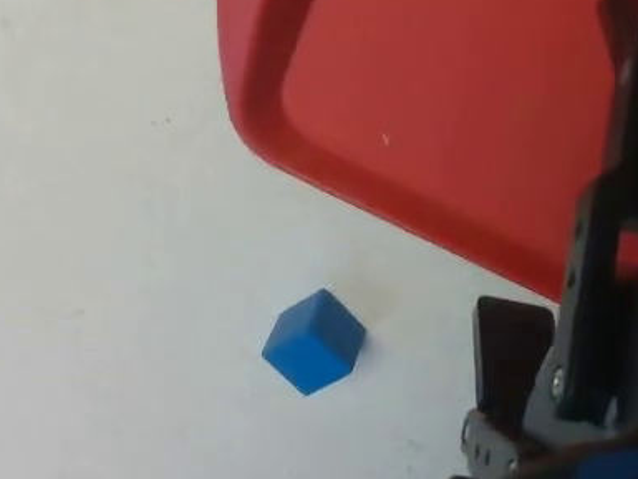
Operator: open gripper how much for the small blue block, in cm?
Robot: Something like 3.9 cm.
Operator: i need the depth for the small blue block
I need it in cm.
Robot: 41.9 cm or so.
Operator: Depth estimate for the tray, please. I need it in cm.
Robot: That's 36.7 cm.
